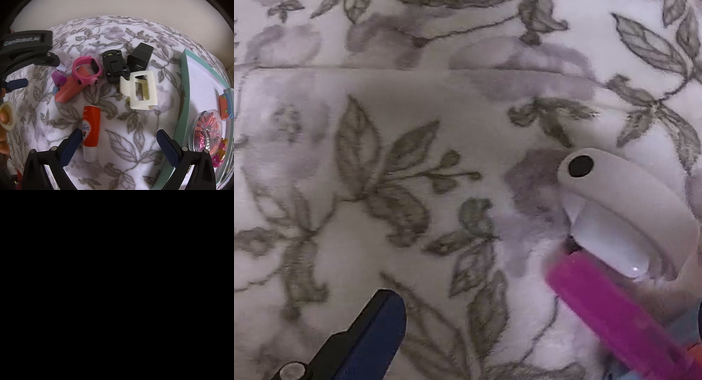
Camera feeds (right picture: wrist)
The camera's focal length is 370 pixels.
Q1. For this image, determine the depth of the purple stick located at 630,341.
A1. 11.7 cm

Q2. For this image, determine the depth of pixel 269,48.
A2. 21.5 cm

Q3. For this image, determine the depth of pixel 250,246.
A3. 17.1 cm

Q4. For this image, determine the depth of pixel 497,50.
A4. 19.0 cm

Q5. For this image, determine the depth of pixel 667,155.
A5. 15.6 cm

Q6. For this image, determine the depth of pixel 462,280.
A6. 15.5 cm

